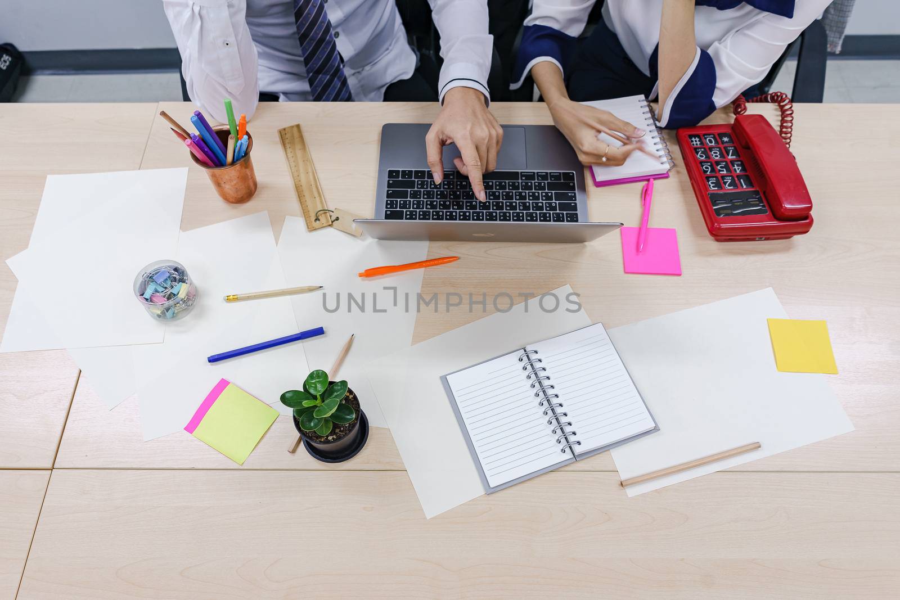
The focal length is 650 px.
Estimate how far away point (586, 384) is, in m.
0.801
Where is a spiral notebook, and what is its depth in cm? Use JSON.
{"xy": [545, 406], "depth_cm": 79.3}
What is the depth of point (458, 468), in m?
0.753
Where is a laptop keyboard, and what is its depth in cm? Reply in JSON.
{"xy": [498, 189], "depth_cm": 91.2}
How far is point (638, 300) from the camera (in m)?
0.851
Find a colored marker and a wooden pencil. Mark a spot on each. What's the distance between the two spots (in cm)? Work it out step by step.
Colored marker: pixel (265, 344), depth ≈ 81.6 cm
Wooden pencil: pixel (692, 463), depth ≈ 75.0 cm
Gap across the image ≈ 52.7 cm
Depth gap = 81.6 − 75.0 = 6.6 cm
Total distance = √(gap across the image² + depth gap²) = √(52.7² + 6.6²) = 53.1 cm
